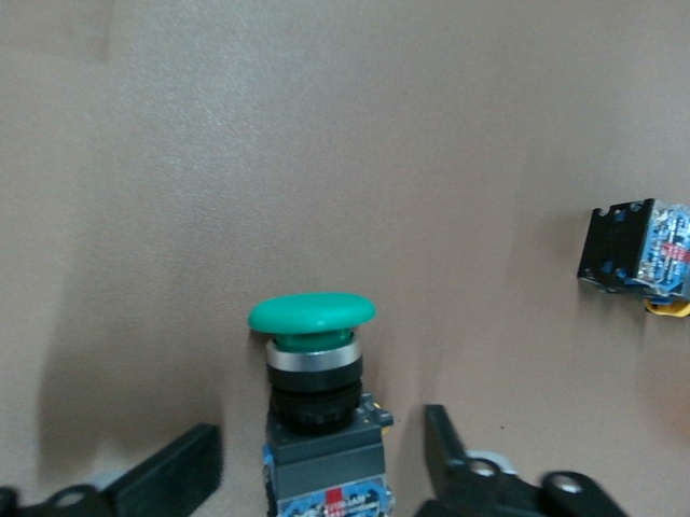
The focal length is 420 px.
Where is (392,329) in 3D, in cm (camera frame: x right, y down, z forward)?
(1.7, 2.5, 15.6)

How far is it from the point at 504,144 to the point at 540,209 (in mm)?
32

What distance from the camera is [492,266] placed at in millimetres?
168

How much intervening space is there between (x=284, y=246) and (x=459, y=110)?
8.8 cm

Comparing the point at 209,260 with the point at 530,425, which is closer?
the point at 209,260

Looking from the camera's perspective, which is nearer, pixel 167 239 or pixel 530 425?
pixel 167 239

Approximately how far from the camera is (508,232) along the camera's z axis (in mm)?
171

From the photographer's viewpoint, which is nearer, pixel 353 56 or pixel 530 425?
pixel 353 56

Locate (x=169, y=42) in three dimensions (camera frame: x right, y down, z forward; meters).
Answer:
(-0.058, -0.071, 0.134)

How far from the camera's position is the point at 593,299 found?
184mm

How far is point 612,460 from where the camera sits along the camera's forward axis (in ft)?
0.607

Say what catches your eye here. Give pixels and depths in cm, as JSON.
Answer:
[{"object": "green button", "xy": [314, 372], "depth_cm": 11.8}]

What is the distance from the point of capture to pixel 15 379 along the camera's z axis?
0.121m

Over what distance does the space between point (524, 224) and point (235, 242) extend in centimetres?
11.6

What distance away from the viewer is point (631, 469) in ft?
0.616

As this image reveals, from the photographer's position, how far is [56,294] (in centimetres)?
12.4

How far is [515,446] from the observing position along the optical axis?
171 mm

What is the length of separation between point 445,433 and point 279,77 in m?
0.131
